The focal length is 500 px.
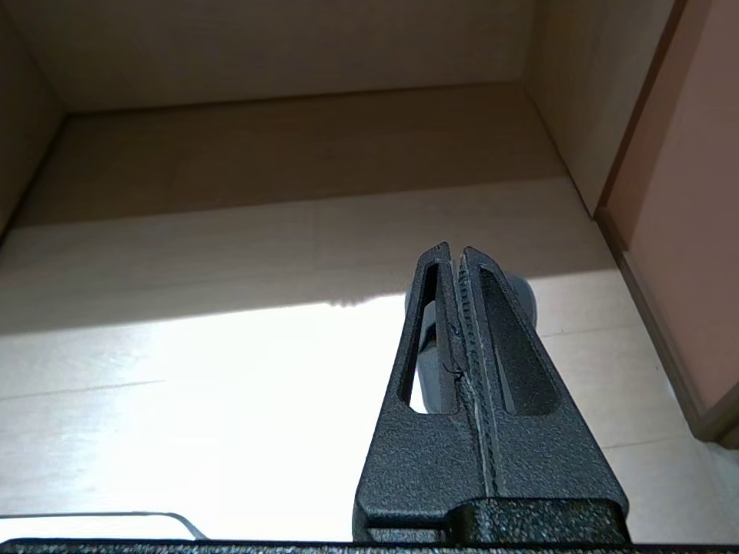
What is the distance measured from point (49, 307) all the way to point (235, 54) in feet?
2.231

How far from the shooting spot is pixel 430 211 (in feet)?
3.328

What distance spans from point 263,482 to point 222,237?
493 millimetres

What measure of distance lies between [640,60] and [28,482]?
109.5cm

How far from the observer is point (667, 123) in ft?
2.300

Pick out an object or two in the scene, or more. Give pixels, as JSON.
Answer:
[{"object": "slippers", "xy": [519, 295]}]

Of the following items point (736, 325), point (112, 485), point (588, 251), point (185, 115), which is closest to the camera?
point (736, 325)

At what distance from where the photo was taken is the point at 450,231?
0.973m

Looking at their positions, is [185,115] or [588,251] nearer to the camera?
[588,251]

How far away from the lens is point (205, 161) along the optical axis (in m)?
1.162

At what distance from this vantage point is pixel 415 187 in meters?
1.060

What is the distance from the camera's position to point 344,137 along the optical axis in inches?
46.48

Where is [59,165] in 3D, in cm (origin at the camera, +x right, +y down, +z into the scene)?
(-69.0, -25.2, 118.7)

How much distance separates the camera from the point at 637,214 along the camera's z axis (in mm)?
807

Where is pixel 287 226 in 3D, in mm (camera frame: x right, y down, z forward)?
(-160, -101, 1017)

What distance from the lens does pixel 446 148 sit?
3.716 ft

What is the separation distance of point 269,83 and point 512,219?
698 millimetres

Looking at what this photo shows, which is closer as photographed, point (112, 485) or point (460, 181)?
point (112, 485)
